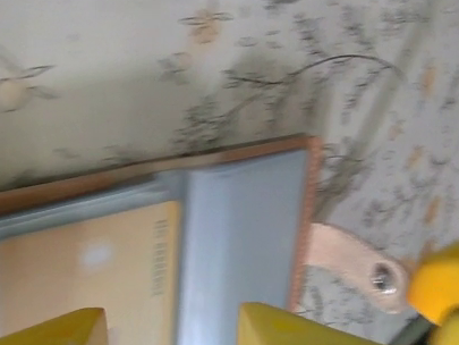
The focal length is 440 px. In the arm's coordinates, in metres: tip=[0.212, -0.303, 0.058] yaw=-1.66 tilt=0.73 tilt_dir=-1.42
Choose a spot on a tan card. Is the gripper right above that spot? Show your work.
Tan card: at (82, 272)
Going straight down, the gripper lands at: (94, 271)
Gap right in the image ≈ -0.004 m
Gap up in the image ≈ 0.001 m
Image right, in the arm's axes = (cos(yaw), sin(yaw)) = (cos(-1.66), sin(-1.66)) = (-0.089, -0.996)
Image up, in the arm's axes = (-sin(yaw), cos(yaw)) = (0.996, -0.089)
Move = gap right × image right + gap up × image up = -0.004 × (-0.089, -0.996) + 0.001 × (0.996, -0.089) = (0.001, 0.004) m
Goal = tip + move = (0.212, -0.303) + (0.001, 0.004) = (0.213, -0.299) m
Length of the move = √(0.001² + 0.004²) = 0.004 m
Lined up (within 0.02 m)? 0.004 < 0.02, so yes
